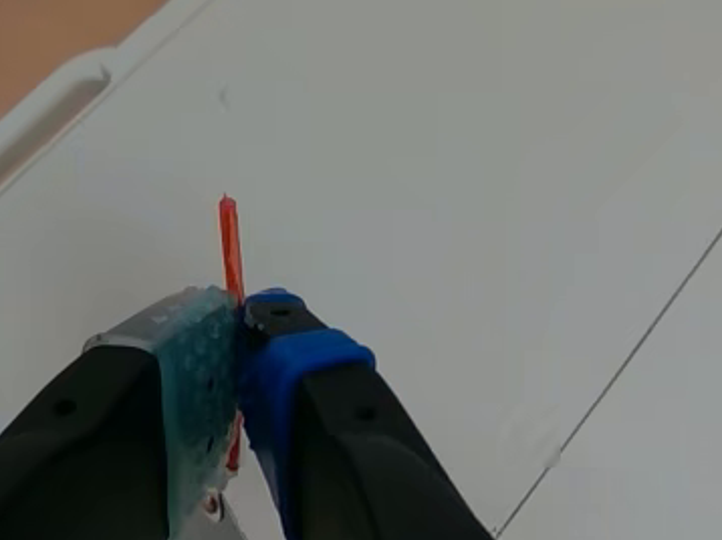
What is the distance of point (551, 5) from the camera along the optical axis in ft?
1.272

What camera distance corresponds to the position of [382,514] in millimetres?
72

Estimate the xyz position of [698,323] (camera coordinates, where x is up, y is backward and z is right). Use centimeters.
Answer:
(-2.1, -31.0, 13.0)

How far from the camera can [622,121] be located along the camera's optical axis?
0.355m

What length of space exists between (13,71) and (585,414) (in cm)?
60.2

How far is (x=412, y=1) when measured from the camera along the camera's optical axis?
39.5 cm

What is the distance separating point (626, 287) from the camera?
0.319 meters

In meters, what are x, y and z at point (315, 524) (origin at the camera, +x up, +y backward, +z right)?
(-0.032, -0.097, -0.006)

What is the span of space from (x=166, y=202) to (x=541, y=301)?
167mm

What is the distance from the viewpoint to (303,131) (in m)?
0.363

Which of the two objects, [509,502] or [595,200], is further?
[595,200]

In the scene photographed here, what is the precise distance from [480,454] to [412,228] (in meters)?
0.099

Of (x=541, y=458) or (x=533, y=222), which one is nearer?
(x=541, y=458)

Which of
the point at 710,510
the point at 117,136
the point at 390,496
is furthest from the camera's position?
the point at 117,136

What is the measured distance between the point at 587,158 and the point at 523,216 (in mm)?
41

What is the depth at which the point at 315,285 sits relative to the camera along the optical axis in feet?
1.075

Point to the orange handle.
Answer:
(230, 248)

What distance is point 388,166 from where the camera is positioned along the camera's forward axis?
13.88 inches
